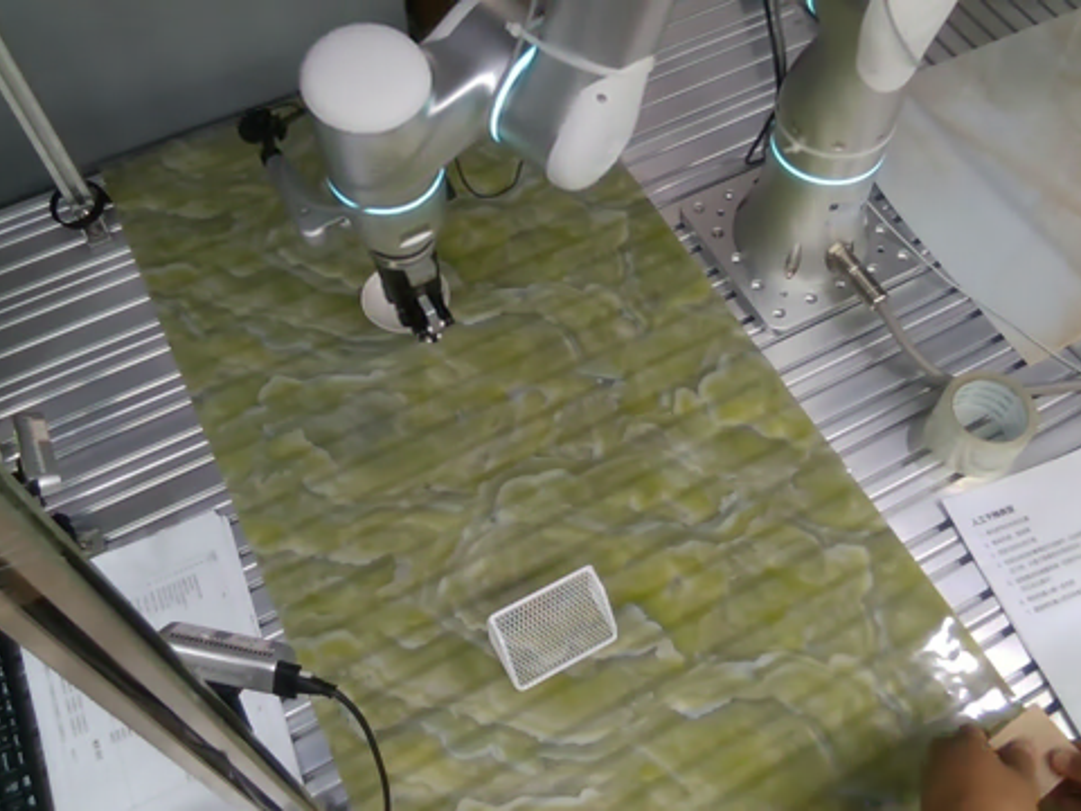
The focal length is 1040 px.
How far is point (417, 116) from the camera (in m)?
0.777
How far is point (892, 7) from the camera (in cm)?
90.2
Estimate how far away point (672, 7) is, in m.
0.755
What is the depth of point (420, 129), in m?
0.792
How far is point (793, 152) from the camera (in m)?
1.102
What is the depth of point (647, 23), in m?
0.749
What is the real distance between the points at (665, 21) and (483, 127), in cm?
16.9
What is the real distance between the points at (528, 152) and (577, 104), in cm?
6.4
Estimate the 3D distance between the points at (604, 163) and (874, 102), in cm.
33.5
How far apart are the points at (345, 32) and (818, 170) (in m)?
0.556
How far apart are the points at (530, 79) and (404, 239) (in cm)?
19.7
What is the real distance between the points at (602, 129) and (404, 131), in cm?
15.1
